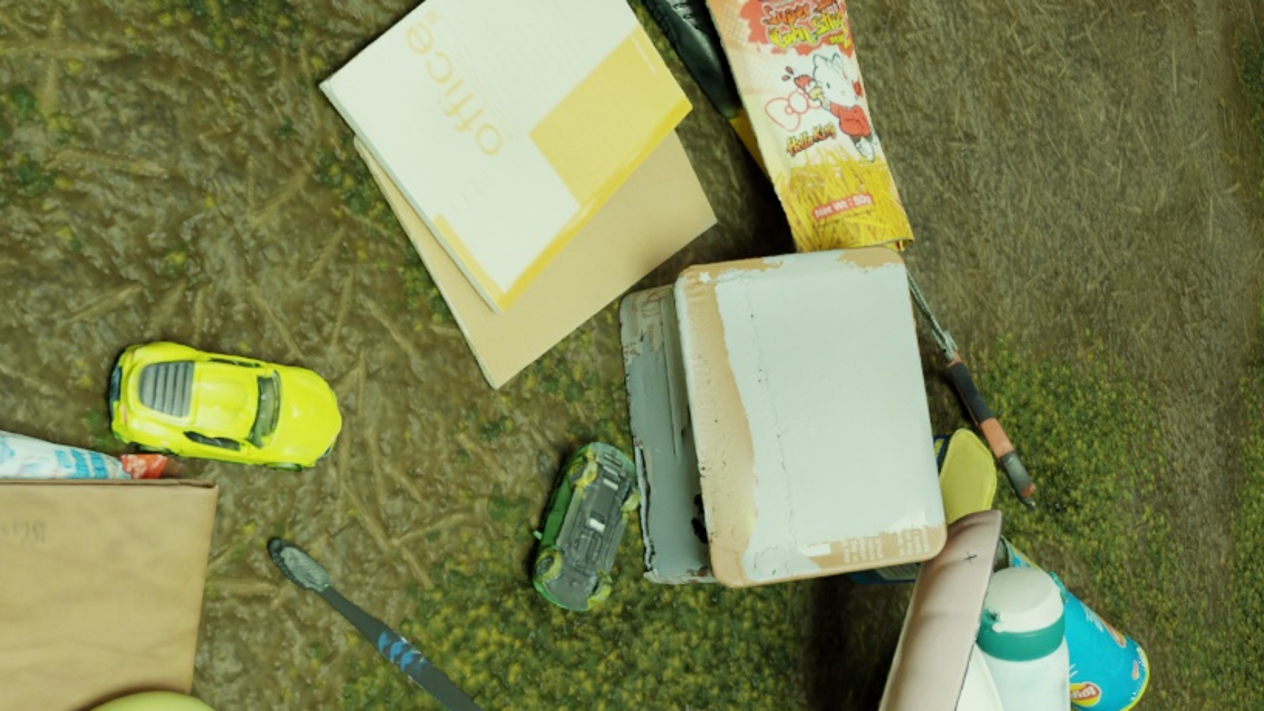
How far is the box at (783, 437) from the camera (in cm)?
80.3
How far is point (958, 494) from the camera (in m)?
0.92
